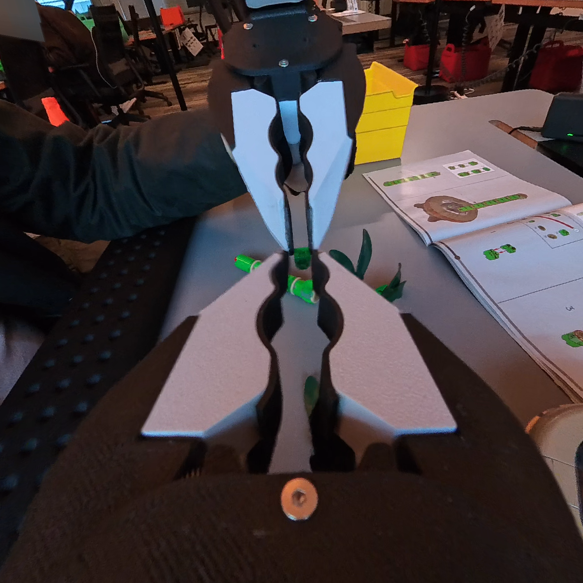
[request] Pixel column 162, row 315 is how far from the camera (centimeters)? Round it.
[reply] About 30 cm from the camera.
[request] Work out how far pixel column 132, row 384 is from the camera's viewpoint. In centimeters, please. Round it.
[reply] Maybe 8 cm.
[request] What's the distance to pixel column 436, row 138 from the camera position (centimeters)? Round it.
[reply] Looks like 52 cm.
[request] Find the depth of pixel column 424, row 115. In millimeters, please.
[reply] The depth is 612 mm.
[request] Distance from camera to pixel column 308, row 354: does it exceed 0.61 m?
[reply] No.
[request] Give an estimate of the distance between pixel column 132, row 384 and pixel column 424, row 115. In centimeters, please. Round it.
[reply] Estimated: 72 cm.
